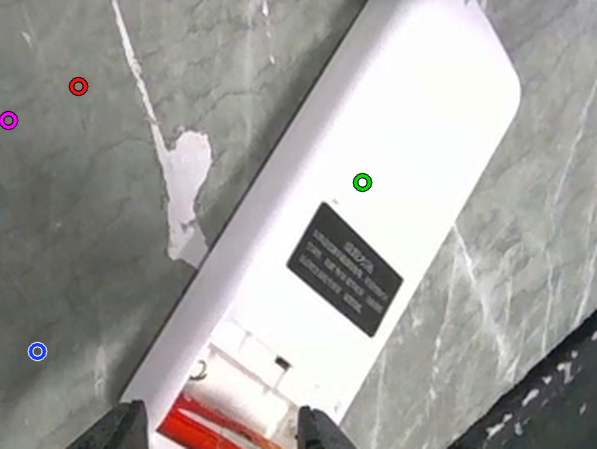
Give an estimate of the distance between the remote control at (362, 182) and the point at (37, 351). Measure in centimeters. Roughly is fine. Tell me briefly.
Around 8 cm, point to point.
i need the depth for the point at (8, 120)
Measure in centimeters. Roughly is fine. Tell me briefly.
I'd estimate 15 cm.
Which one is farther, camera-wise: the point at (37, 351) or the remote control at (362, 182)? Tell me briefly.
Farther: the remote control at (362, 182)
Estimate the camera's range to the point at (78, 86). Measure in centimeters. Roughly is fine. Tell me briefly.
Close to 16 cm.
